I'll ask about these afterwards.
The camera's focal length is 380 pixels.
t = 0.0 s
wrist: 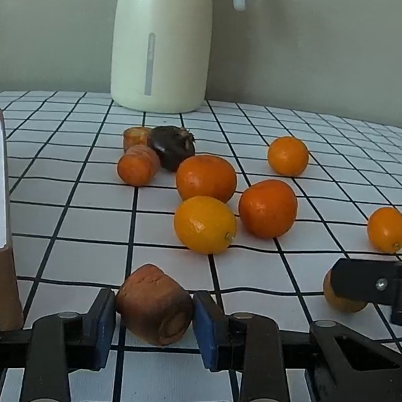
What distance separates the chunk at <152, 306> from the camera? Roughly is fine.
I'd say 13 centimeters.
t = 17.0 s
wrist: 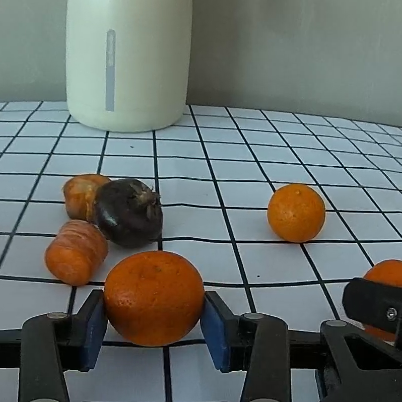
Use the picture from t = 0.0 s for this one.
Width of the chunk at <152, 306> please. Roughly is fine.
About 3 centimeters, judging by the image.
